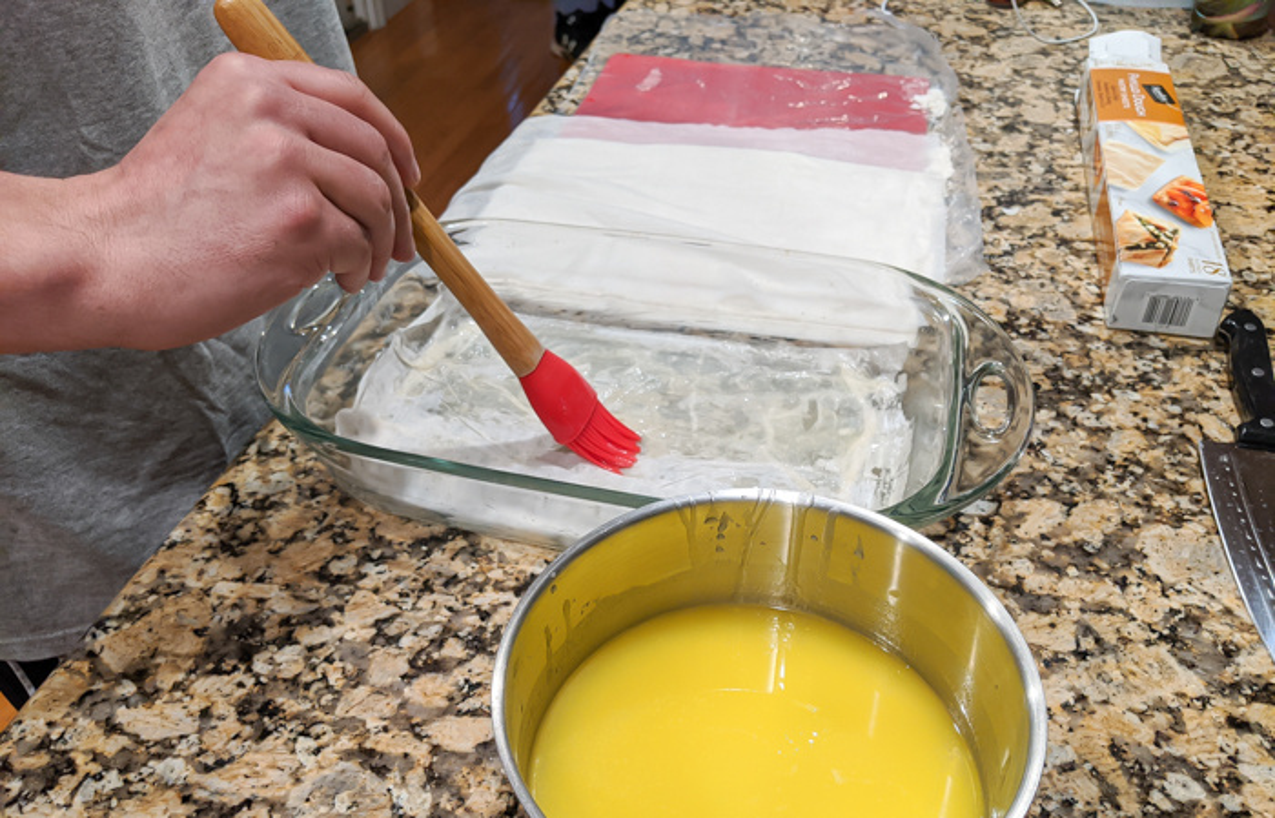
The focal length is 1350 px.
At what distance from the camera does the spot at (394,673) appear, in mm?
It's about 536 millimeters away.
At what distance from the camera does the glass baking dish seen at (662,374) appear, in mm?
It's about 692 millimeters away.
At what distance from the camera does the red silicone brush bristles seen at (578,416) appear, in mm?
It's about 627 millimeters away.
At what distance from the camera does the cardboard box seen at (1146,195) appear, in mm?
It's about 703 millimeters away.
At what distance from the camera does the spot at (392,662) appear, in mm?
It's about 539 millimeters away.
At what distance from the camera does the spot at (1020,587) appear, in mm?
It's about 566 millimeters away.
